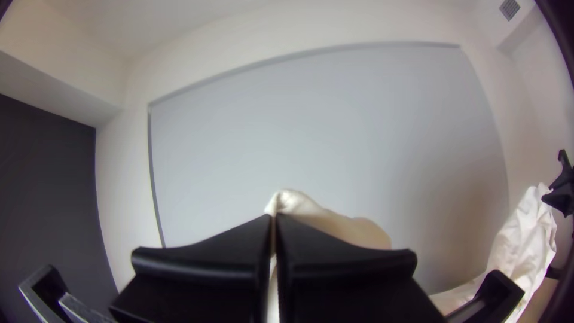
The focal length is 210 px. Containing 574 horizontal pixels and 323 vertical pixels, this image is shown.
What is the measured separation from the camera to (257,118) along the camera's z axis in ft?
2.652

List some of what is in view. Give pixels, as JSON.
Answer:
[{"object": "t-shirt", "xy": [323, 218]}]

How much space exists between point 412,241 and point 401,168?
0.295m

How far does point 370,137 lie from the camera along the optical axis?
712mm

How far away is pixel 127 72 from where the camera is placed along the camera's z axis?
1002 mm

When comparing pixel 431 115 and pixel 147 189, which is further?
pixel 147 189

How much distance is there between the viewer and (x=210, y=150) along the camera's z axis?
83.3 cm

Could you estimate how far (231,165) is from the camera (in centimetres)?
80.6

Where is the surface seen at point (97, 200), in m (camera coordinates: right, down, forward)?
(-1.127, 0.225, 0.955)

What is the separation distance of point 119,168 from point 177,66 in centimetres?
65.2

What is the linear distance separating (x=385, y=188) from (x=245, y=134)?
22.88 inches

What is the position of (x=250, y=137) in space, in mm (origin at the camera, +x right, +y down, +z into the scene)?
(-88, -112, 805)

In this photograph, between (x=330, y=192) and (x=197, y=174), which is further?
(x=197, y=174)

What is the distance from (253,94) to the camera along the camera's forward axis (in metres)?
0.825

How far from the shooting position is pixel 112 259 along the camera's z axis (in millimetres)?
887

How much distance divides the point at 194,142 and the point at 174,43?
2.197 feet

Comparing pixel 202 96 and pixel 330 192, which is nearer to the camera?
pixel 330 192

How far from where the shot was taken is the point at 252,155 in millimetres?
794
